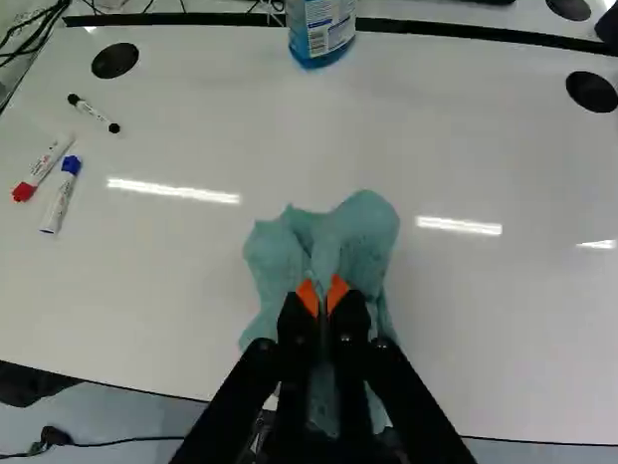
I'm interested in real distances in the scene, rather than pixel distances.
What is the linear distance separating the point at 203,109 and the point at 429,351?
0.480 metres

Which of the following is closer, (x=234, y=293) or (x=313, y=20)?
(x=234, y=293)

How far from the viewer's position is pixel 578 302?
0.262m

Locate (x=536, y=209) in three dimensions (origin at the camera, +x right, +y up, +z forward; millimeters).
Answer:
(309, 31, 304)

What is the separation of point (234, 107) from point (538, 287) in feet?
1.647

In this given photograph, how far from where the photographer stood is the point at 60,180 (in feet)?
1.189

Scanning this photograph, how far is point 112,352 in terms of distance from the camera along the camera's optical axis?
0.949 ft

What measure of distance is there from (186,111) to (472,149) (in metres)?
0.449

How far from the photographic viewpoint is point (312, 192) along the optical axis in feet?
1.110

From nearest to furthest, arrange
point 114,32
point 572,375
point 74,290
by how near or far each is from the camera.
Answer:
point 572,375 < point 74,290 < point 114,32

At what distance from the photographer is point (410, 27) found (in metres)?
0.430

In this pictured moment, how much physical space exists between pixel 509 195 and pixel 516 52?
0.942 ft

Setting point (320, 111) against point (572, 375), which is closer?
point (572, 375)

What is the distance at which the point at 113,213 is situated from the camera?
1.156ft

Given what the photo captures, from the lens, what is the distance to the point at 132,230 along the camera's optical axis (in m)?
0.341

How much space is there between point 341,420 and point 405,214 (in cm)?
27.7

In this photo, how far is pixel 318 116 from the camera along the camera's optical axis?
38.2 centimetres

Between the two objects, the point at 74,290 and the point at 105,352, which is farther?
the point at 74,290

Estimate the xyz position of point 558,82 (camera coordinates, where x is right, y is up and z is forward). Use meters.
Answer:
(0.414, 0.249, 0.370)

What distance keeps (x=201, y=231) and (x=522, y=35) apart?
0.641 m

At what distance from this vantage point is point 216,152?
37.3 cm

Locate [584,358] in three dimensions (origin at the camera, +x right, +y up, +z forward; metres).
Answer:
(0.319, -0.147, 0.242)

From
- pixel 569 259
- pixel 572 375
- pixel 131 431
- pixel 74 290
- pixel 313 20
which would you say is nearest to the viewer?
pixel 572 375
